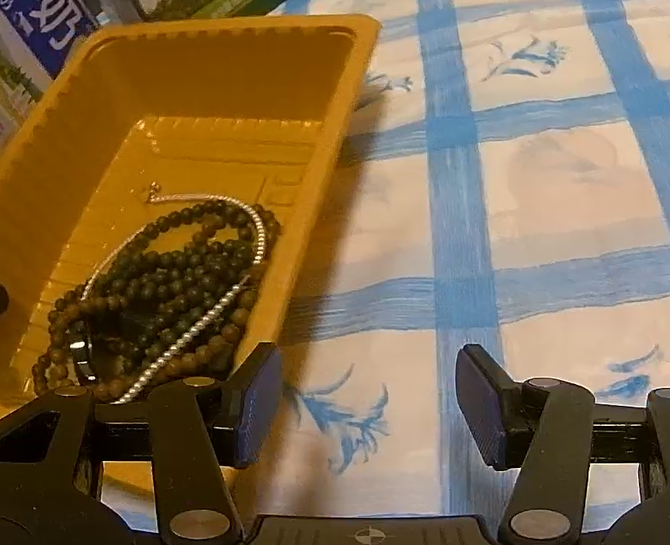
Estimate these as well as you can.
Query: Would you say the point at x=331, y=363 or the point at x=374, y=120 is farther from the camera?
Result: the point at x=374, y=120
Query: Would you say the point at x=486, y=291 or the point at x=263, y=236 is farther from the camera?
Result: the point at x=263, y=236
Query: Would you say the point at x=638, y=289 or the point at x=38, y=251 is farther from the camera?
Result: the point at x=38, y=251
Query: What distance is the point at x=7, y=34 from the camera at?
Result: approx. 38.0cm
